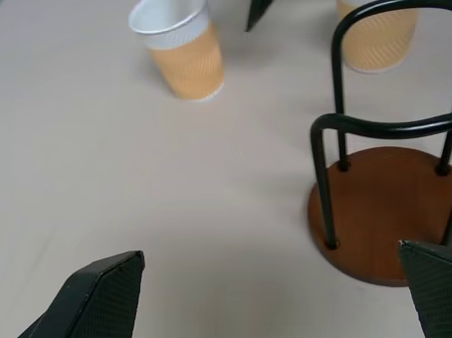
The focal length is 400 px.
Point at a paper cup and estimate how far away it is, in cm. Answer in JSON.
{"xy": [189, 50], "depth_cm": 33.2}
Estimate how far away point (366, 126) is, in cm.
15.1
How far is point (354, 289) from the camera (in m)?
0.23
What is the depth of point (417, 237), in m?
0.23
